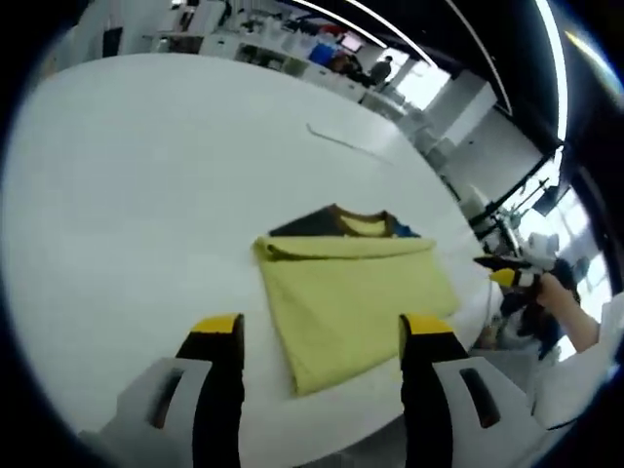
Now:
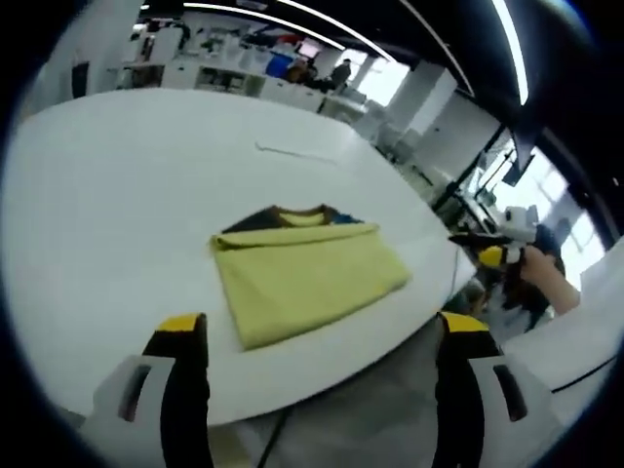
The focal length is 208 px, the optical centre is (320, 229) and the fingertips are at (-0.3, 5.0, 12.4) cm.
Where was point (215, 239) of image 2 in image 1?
[263, 245]
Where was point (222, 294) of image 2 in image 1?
[268, 313]
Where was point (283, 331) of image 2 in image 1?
[338, 369]
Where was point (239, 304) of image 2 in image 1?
[289, 332]
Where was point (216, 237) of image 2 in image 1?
[265, 241]
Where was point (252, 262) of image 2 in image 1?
[305, 279]
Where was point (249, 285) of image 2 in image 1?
[304, 312]
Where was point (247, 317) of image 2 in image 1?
[299, 351]
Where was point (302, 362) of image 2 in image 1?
[355, 405]
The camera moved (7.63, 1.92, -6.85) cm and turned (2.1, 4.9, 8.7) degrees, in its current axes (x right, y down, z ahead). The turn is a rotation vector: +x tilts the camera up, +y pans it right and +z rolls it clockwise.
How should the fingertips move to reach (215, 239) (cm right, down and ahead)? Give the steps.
Same point in image 1: (263, 245)
Lens distortion: too large to triangulate
Depth by eye ~ 27.9 cm
Right of the camera ~ -15.5 cm
Down from the camera ~ 1.6 cm
Offset = (right, down, depth) - fingertips = (-15.5, 1.6, 27.9) - (-0.3, 5.0, 12.4) = (-15.2, -3.4, 15.5) cm
Between the fingers? no
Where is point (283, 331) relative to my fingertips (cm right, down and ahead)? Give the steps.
Same point in image 1: (338, 369)
Lens distortion: too large to triangulate
Depth by eye ~ 23.5 cm
Right of the camera ~ -4.6 cm
Down from the camera ~ 12.8 cm
Offset = (right, down, depth) - fingertips = (-4.6, 12.8, 23.5) - (-0.3, 5.0, 12.4) = (-4.3, 7.8, 11.1) cm
Between the fingers? no
